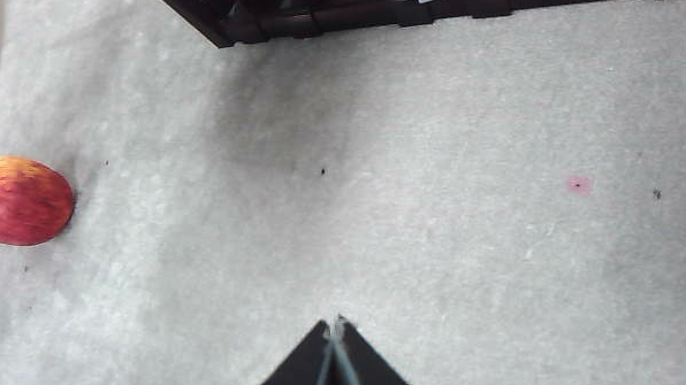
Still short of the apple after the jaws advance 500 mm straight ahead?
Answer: no
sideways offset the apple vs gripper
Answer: 247 mm to the left
